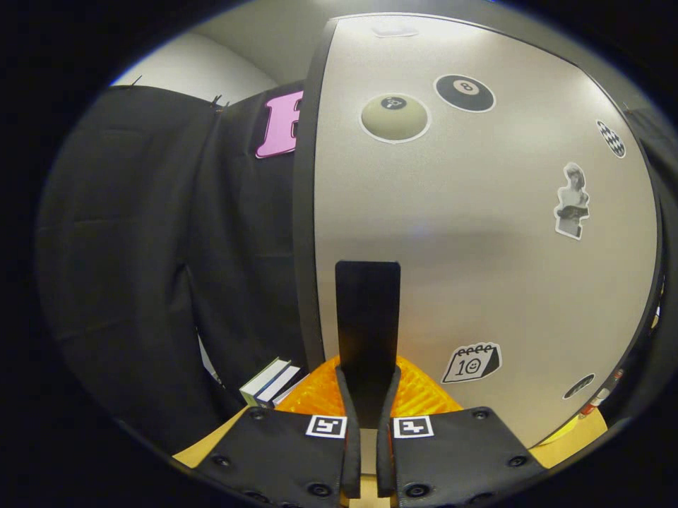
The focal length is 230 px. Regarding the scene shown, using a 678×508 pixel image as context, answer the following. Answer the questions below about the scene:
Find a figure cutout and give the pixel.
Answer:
[572, 201]

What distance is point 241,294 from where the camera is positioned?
74.2cm

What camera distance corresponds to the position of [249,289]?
0.731 meters

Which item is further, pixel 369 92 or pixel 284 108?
pixel 284 108

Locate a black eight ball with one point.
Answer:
(465, 92)

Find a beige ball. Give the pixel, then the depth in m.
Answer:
[395,117], 0.127 m

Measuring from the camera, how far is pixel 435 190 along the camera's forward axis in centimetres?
12.6

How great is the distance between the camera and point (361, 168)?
136mm

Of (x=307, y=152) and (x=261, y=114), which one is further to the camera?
(x=261, y=114)

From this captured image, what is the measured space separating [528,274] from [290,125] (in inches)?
32.91

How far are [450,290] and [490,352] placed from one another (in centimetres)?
6.7

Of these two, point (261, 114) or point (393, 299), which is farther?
point (261, 114)

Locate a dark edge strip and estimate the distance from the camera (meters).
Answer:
[306,212], 0.145 meters

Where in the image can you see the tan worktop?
[198,451]

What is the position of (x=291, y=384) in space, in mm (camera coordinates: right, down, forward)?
(-113, 312, 409)

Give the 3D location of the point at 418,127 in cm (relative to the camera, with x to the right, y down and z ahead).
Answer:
(4.8, -9.7, 12.4)

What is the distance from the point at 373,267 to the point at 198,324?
3.268 feet

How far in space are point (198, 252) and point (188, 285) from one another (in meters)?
0.164

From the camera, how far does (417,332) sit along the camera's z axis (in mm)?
136

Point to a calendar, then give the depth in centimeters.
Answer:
[472,363], 12.8 centimeters

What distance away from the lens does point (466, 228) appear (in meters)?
0.123

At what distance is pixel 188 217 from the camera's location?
0.812m

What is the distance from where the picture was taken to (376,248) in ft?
0.447
